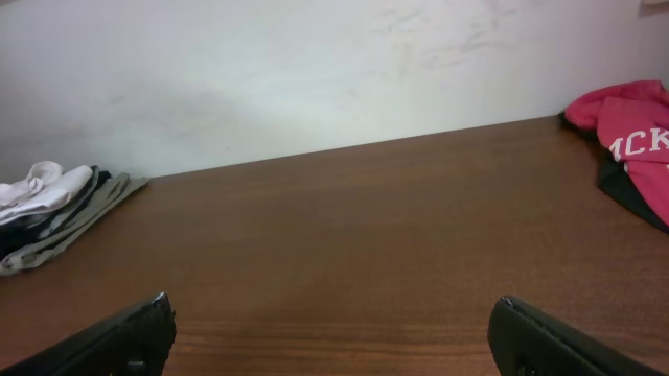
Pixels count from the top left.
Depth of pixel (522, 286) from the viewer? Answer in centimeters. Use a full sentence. The distance between the lens and pixel (522, 286) is 28 cm.
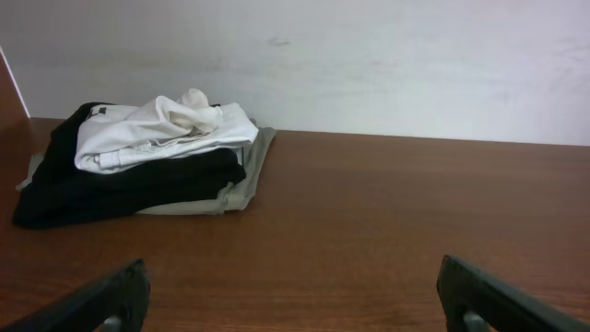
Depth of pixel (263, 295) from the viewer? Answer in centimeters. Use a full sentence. The distance between the lens and pixel (263, 295) is 28 cm.
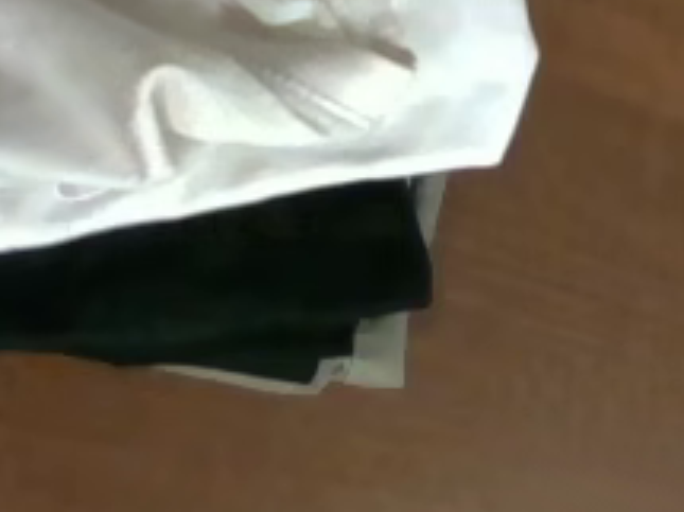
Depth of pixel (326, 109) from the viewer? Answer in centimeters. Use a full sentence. The distance between the lens and pixel (326, 109) is 29 cm.
